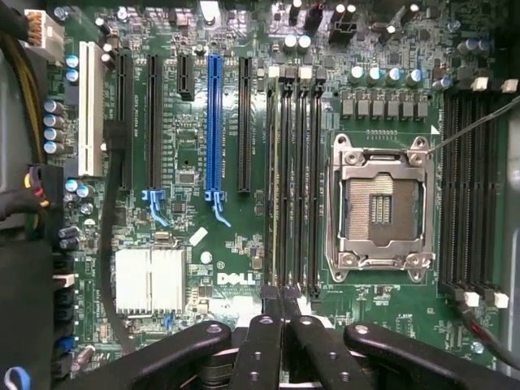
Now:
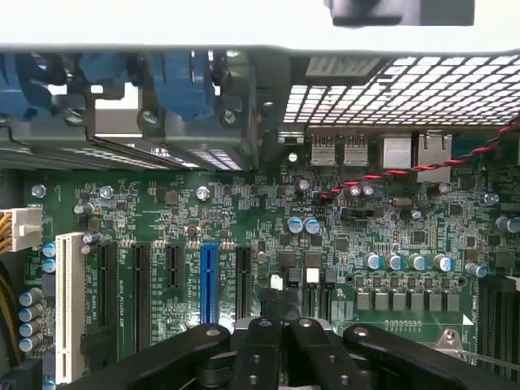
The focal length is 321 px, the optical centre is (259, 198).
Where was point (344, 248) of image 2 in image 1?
[332, 65]
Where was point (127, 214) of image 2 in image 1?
[142, 36]
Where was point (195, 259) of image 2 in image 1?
[202, 76]
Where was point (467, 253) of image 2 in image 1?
[434, 72]
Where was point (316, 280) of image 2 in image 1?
[308, 77]
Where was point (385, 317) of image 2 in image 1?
[367, 127]
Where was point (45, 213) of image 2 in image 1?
[66, 34]
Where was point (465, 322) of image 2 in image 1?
[433, 132]
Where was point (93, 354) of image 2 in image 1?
[114, 140]
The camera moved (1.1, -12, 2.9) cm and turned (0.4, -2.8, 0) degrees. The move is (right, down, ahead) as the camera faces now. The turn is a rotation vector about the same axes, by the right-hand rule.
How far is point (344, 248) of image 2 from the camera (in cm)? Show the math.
Same point in image 1: (332, 65)
Lens distortion: small
Without the rotation = (332, 65) rotated by (-0.4, 2.8, 0) degrees = (348, 66)
Parallax in y = 66 - 248 = -182 px
Pixels from centre = 66 - 198 = -132 px
Depth = (focal length × move down - pixels from centre × move ahead) / parallax = (321 × (-12) - (-132) × 2.9) / (-182) = (-3852 - (-382.8)) / (-182) = -3469.2 / (-182) = 19.1 cm
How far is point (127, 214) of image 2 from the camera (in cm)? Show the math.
Same point in image 1: (142, 36)
Lens distortion: small
Without the rotation = (142, 36) rotated by (-0.4, 2.8, 0) degrees = (160, 41)
Parallax in y = 41 - 214 = -173 px
Pixels from centre = 41 - 198 = -157 px
Depth = (focal length × move down - pixels from centre × move ahead) / parallax = (321 × (-12) - (-157) × 2.9) / (-173) = (-3852 - (-455.3)) / (-173) = -3396.7 / (-173) = 19.6 cm
